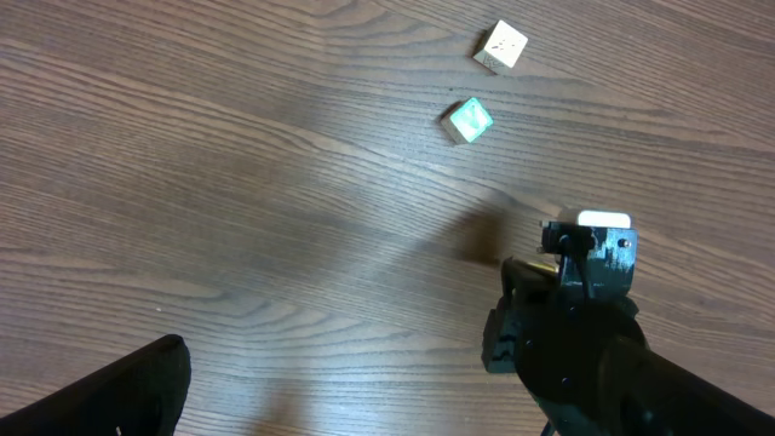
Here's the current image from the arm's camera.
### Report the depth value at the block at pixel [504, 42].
0.337 m

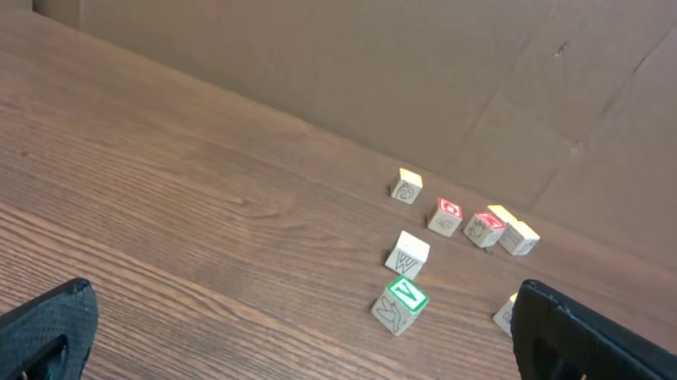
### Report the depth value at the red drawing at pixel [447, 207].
0.477 m

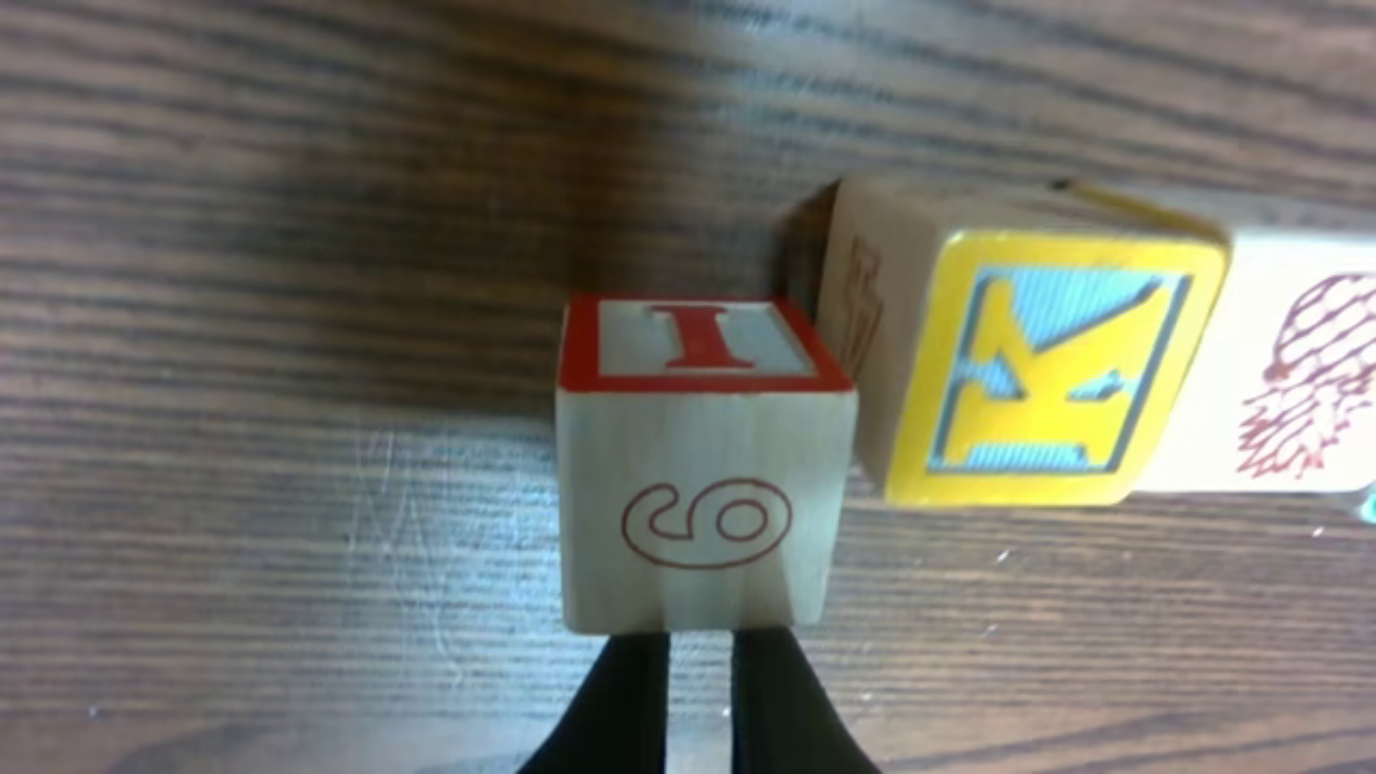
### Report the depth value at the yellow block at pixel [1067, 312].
0.066 m

